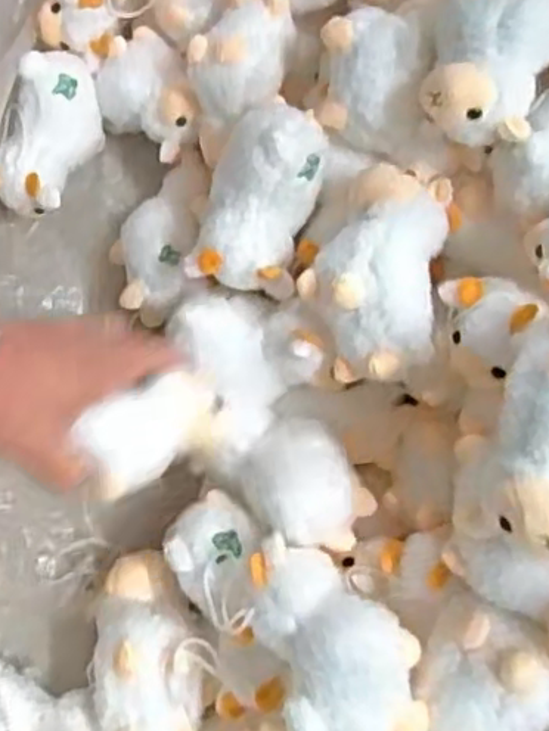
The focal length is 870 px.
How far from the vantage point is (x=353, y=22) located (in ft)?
1.693

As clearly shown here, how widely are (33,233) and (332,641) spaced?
379 mm

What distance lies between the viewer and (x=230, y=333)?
1.808ft

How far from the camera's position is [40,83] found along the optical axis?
59.8 centimetres

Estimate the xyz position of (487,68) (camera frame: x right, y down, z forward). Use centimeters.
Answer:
(11.7, -16.7, 47.6)

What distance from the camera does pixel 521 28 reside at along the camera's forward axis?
47.1 centimetres

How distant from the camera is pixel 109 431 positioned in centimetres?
51.0

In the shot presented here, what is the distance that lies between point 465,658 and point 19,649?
314mm

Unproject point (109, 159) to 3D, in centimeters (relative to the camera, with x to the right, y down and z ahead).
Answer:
(-13.2, -16.5, 66.4)

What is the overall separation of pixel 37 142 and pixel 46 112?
23 millimetres

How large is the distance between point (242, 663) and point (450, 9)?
39.5 centimetres

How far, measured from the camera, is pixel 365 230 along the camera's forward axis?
0.504m

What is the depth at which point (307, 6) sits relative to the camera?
0.572 metres

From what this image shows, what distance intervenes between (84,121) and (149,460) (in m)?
0.259

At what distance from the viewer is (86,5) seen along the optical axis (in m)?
0.593

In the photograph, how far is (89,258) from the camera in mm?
656

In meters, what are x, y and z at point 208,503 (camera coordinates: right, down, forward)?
(-0.044, 0.085, 0.566)
